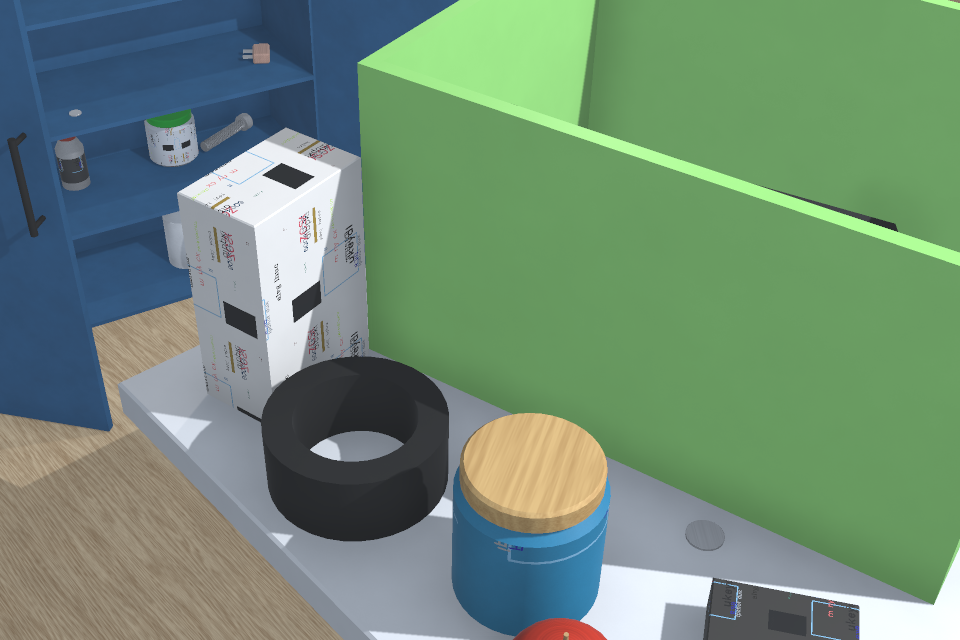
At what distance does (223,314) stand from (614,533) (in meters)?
0.274

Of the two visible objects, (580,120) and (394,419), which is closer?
(394,419)

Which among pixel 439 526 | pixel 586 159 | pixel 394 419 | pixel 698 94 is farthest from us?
pixel 698 94

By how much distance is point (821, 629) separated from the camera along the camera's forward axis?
2.154 ft

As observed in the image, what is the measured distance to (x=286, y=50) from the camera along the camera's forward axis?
7.308 ft

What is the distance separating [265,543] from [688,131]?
469 mm

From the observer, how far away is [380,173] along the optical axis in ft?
2.528

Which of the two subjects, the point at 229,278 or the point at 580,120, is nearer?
the point at 229,278

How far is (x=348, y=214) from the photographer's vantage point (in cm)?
77.8

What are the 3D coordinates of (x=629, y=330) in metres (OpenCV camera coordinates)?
(0.087, 0.006, 0.724)

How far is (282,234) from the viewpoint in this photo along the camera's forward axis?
2.386 ft

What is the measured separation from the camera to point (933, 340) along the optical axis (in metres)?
0.614

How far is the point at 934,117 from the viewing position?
85.9cm

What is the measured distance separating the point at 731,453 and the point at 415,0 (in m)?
1.391

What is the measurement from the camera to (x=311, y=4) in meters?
2.076

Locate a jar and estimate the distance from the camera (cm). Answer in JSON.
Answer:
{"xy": [529, 522], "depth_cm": 62.1}

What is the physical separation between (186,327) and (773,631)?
171.2 cm

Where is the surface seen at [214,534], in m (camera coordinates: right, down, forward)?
(-0.394, 0.318, 1.840)

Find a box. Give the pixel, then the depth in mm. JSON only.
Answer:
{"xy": [276, 265], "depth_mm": 734}
